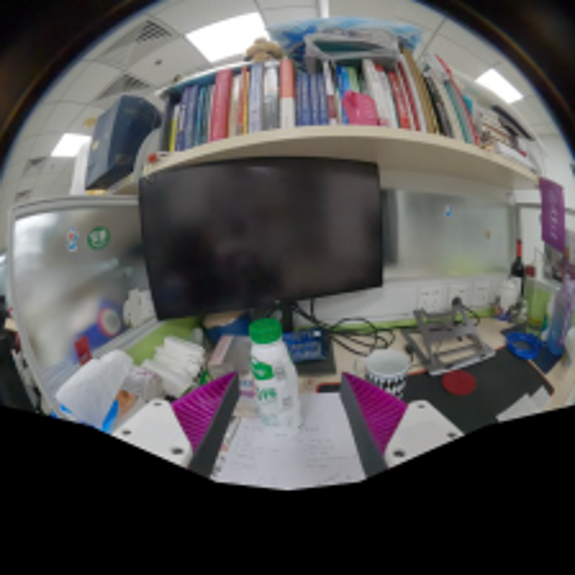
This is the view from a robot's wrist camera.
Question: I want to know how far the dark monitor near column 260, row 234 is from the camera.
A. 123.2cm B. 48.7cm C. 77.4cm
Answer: B

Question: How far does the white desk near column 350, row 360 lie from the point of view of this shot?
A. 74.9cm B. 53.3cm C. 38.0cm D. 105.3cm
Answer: B

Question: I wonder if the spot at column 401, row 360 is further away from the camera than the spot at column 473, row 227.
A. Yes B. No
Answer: B

